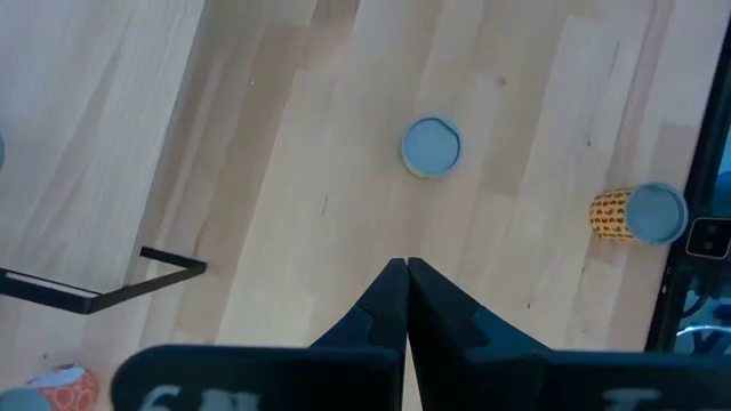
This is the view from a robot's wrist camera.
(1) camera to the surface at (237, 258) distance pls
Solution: About 41.4 centimeters.
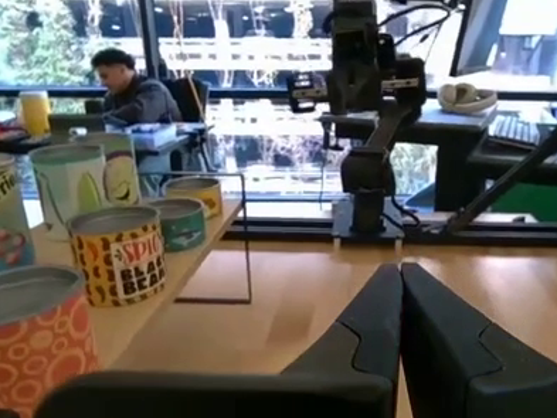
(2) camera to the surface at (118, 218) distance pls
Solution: About 38.7 centimeters.
